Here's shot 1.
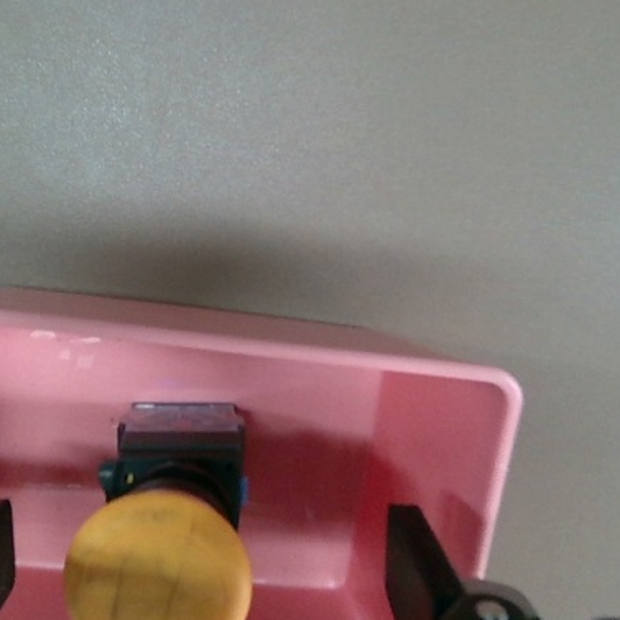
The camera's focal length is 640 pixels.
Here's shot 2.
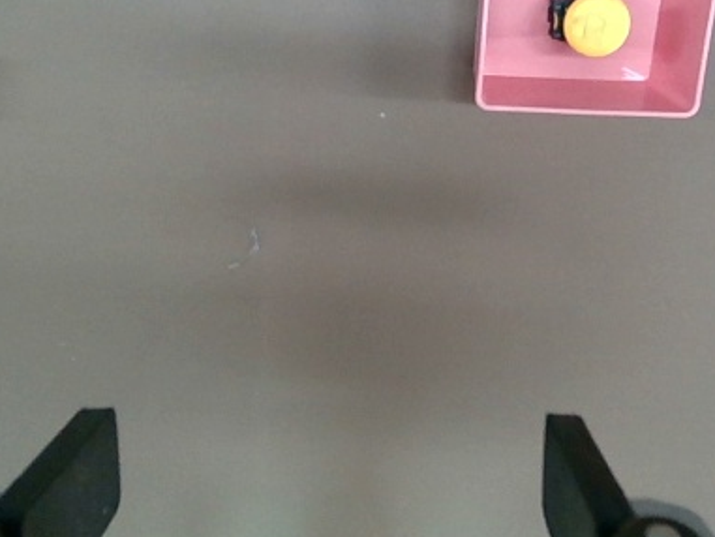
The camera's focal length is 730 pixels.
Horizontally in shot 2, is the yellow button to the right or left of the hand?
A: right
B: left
A: right
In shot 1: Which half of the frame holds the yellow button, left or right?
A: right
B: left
B: left
